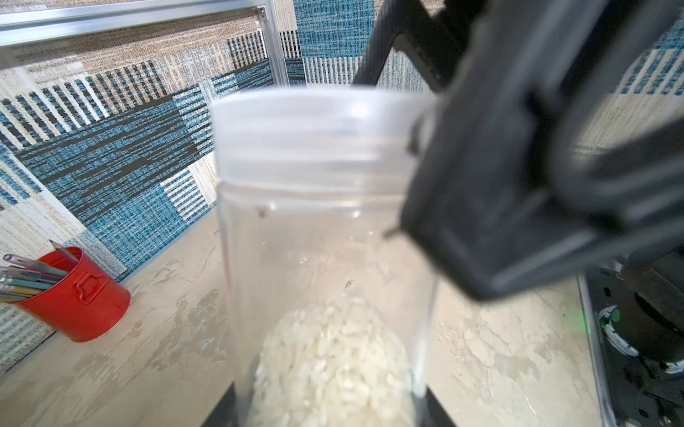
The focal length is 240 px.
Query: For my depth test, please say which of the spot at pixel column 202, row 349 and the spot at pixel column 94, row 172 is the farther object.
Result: The spot at pixel column 94, row 172 lies farther out.
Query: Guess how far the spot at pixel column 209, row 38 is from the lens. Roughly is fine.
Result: I'd estimate 540 millimeters.
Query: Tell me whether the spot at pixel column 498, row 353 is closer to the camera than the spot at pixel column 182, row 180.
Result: yes
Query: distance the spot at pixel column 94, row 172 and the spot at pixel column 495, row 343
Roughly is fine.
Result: My estimate is 691 millimeters.
